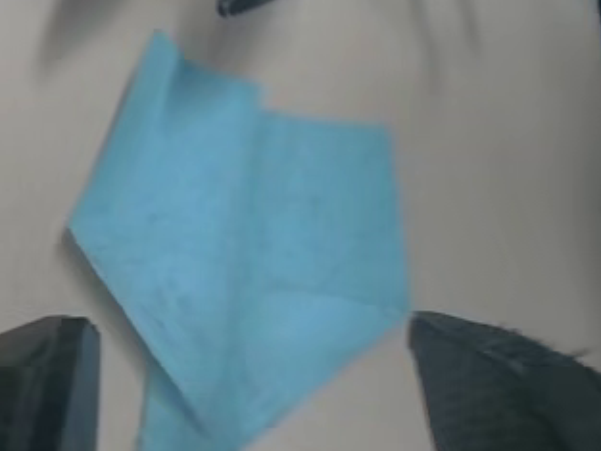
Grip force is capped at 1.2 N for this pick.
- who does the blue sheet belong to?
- Can't tell who owns it from the photo.
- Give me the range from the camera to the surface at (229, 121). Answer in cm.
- 25.5 cm.
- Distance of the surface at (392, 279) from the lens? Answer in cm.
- 23.0 cm.
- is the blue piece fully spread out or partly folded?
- It's partly folded over itself.
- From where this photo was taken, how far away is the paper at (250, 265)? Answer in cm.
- 21.9 cm.
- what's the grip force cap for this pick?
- It's capped at 1.2 N.
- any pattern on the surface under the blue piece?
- no, plain greyish
